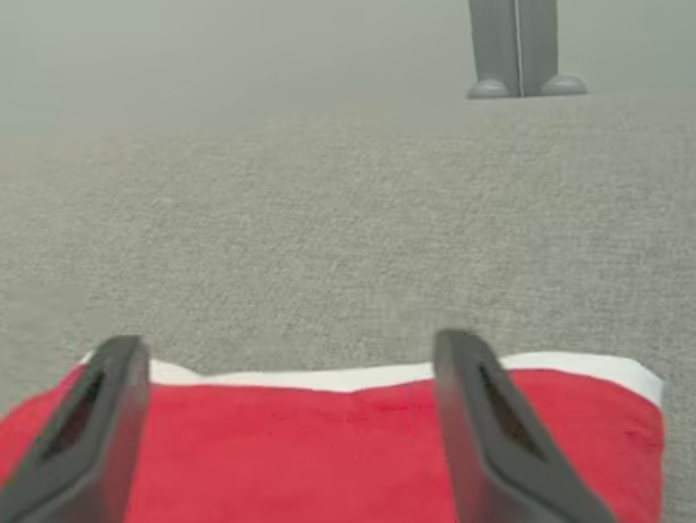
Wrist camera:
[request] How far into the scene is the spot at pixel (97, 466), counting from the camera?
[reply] Estimated at 8.2 cm.
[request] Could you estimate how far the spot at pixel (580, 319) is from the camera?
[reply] Depth: 25.7 cm.
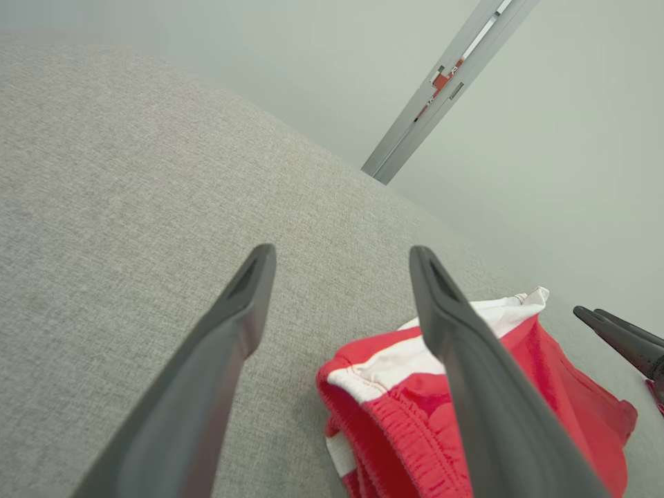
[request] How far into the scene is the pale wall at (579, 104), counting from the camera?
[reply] Estimated at 61.7 cm.
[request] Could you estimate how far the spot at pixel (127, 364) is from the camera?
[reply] Depth: 15.0 cm.
